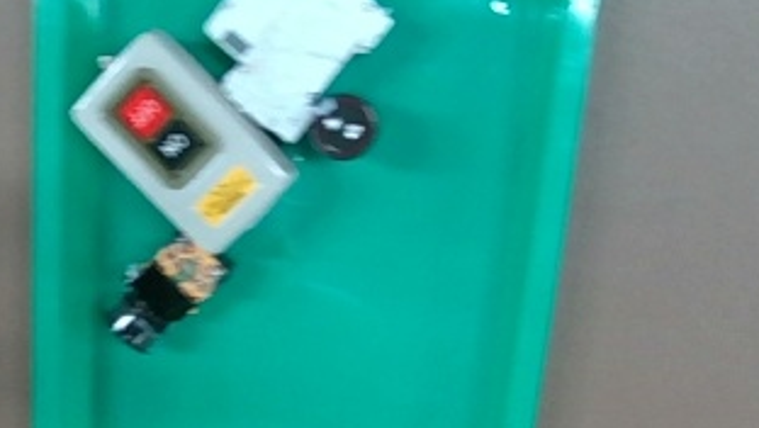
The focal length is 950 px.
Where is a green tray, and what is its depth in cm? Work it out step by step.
Position in the image: (546, 266)
Edges: (33, 216), (562, 246)
Span in the image = sqrt((562 - 33)^2 + (246 - 216)^2) = 530 px
Physical span: about 26.2 cm
Depth = focal length * physical span / span in the image = 950 * 26.2 / 530 = 47.0 cm
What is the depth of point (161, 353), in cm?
52.2
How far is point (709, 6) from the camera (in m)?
0.440
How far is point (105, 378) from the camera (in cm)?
53.0
